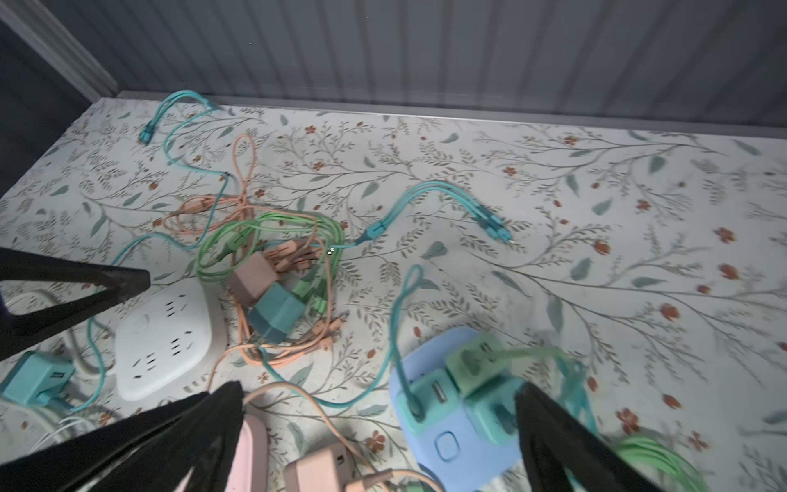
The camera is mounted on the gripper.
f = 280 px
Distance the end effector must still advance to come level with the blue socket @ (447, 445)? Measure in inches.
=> The fingertips would come level with the blue socket @ (447, 445) after a forward move of 2.3 inches.
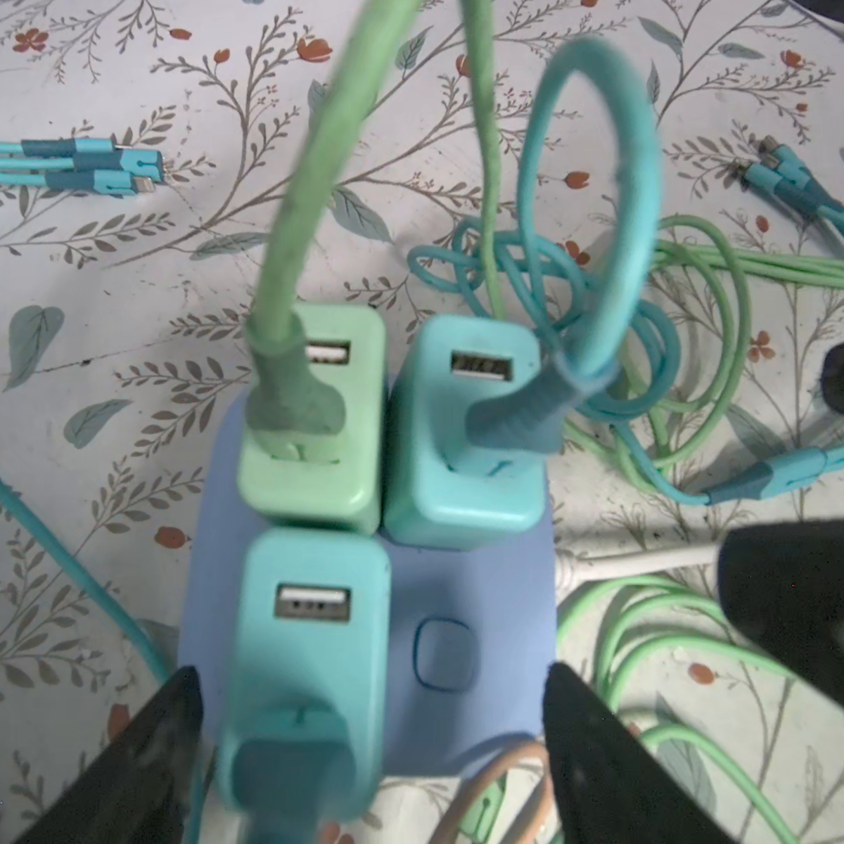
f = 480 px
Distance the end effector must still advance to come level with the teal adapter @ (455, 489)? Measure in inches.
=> The fingertips would come level with the teal adapter @ (455, 489) after a forward move of 0.4 inches.
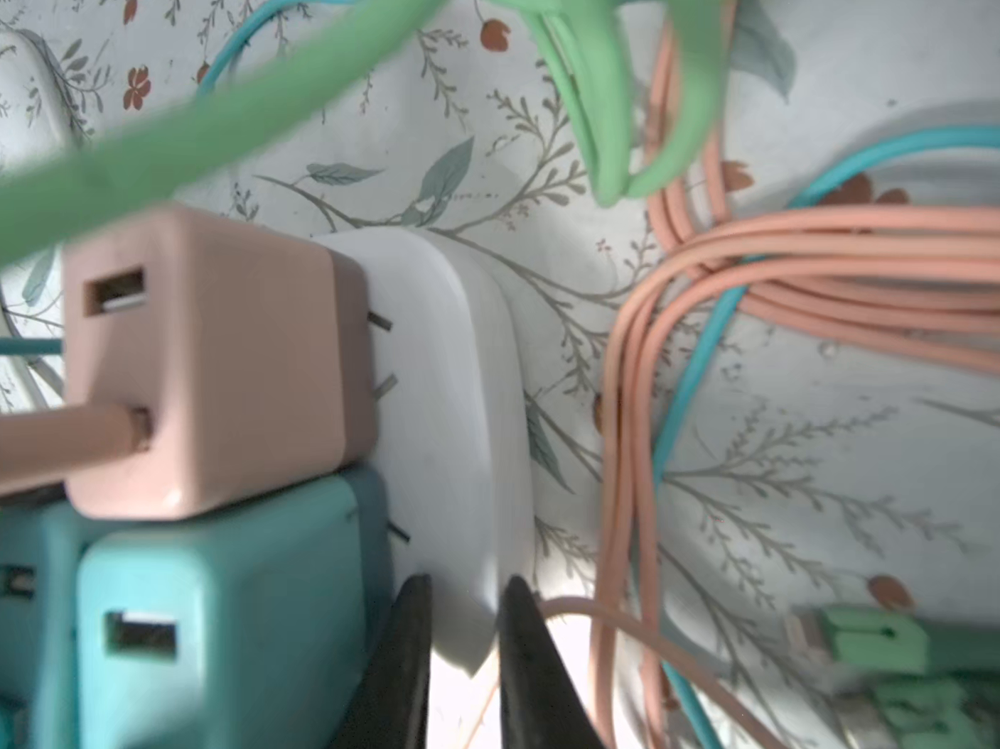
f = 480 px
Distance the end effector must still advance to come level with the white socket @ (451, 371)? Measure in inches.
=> The fingertips would come level with the white socket @ (451, 371) after a forward move of 0.9 inches.
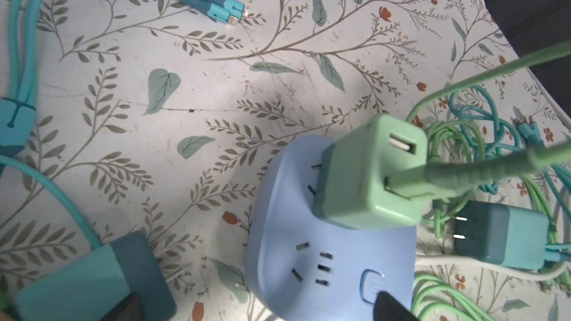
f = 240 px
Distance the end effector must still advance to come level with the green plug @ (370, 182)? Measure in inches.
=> The fingertips would come level with the green plug @ (370, 182) after a forward move of 0.7 inches.
